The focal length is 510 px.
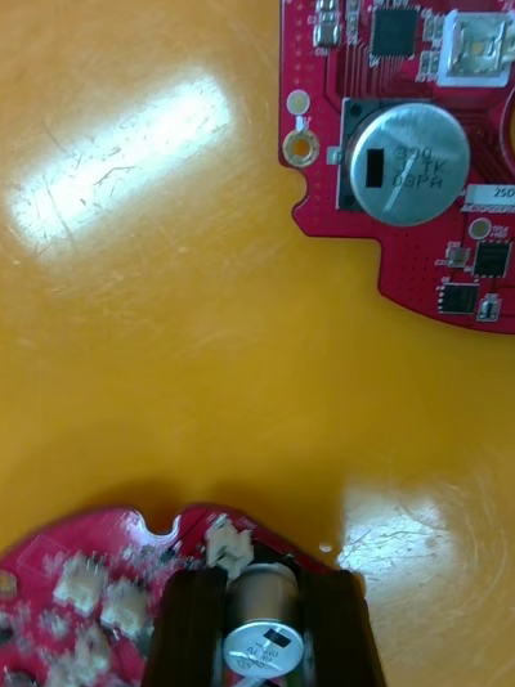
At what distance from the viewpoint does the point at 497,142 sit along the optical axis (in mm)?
80

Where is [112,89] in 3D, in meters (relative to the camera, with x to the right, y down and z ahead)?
(-0.026, -0.045, 0.090)

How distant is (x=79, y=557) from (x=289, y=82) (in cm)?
10.1

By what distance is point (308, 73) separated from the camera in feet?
0.26

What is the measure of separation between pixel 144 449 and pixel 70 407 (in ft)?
0.06

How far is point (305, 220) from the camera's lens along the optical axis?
8.9 centimetres

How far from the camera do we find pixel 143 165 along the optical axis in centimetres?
9.4

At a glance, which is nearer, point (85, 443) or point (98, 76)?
point (98, 76)

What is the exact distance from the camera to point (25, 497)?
0.12m

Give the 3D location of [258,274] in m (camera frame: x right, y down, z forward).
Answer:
(0.000, -0.013, 0.097)

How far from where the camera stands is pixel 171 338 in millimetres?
103

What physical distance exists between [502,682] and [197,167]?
13.8cm

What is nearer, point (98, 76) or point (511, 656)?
point (98, 76)

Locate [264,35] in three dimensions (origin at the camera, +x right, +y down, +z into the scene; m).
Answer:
(0.001, -0.052, 0.085)

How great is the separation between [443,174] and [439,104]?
1.8cm

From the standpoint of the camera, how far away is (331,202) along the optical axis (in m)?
0.09

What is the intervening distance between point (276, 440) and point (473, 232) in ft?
0.18

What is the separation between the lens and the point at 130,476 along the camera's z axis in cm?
11.4

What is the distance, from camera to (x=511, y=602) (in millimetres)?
114

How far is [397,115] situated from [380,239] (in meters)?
0.03
